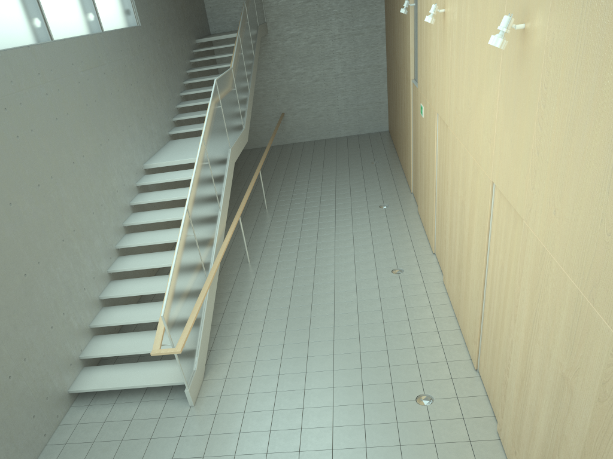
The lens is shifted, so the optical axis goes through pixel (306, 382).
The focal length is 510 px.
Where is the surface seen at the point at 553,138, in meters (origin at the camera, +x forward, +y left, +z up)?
(2.96, -1.44, 1.41)

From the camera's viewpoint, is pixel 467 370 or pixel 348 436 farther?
pixel 467 370

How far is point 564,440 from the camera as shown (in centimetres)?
314

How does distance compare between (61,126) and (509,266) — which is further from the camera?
(61,126)

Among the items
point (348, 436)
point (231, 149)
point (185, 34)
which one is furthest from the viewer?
point (185, 34)

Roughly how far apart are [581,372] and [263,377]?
3.78 meters

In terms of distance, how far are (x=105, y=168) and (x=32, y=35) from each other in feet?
5.71

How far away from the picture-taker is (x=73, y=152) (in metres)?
6.55

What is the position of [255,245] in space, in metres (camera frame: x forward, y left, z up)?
(9.31, 0.93, 2.50)

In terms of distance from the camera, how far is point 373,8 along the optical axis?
43.7 feet

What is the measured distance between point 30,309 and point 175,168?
5968 millimetres

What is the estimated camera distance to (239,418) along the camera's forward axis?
547cm

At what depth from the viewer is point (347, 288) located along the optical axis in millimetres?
7490

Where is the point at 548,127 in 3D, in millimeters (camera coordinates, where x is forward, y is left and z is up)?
(3015, -1436, 1508)

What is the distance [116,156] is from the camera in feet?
25.3

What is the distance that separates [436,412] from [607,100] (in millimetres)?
3238

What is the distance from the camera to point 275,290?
7767mm

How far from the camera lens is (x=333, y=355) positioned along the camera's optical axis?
6.16m

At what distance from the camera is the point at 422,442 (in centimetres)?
482

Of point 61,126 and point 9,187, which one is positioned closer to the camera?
point 9,187

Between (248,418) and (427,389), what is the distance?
76.3 inches

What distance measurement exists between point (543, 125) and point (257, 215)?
8156mm

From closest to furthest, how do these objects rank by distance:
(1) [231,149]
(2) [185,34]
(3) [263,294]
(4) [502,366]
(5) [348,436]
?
(4) [502,366], (5) [348,436], (3) [263,294], (1) [231,149], (2) [185,34]
